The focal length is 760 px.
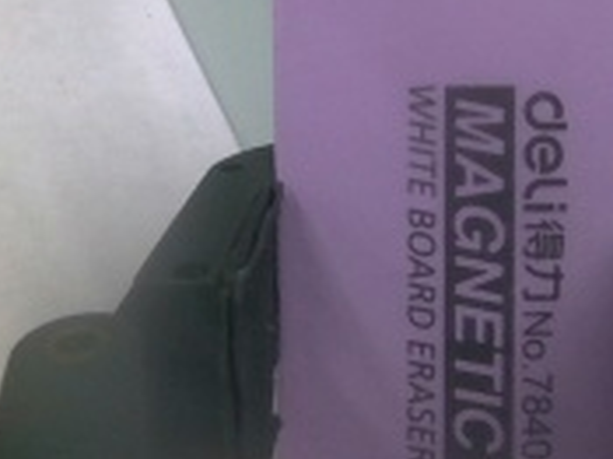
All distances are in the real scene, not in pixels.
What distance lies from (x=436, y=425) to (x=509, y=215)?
2.5 cm

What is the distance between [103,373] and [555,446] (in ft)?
0.16

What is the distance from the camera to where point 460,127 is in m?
0.08

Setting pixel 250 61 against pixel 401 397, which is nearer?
pixel 401 397

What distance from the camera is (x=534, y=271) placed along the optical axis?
3.29 inches

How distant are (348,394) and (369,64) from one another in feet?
0.12

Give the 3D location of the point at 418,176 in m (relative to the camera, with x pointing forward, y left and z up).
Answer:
(0.085, -0.013, 0.006)

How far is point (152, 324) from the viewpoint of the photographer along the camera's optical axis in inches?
2.90

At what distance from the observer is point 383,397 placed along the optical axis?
0.09m

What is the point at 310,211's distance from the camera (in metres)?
0.09

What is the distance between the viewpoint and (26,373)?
68mm

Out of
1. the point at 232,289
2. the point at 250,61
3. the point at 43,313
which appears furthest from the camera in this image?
the point at 250,61

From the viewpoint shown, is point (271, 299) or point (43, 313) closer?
point (271, 299)

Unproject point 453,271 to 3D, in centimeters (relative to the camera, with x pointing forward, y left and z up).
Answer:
(8.5, -1.7, -0.5)

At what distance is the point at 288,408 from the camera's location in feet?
0.30

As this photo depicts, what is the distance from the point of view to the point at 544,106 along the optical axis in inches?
3.19

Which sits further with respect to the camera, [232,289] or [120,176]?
[120,176]

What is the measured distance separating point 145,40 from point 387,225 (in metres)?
0.14

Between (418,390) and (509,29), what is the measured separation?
1.65 inches

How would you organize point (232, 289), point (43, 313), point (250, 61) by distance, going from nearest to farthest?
point (232, 289) < point (43, 313) < point (250, 61)

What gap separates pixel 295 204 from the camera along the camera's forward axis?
0.09 m

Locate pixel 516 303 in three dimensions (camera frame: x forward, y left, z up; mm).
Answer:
(84, -24, -8)

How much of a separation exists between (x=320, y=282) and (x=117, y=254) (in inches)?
3.74
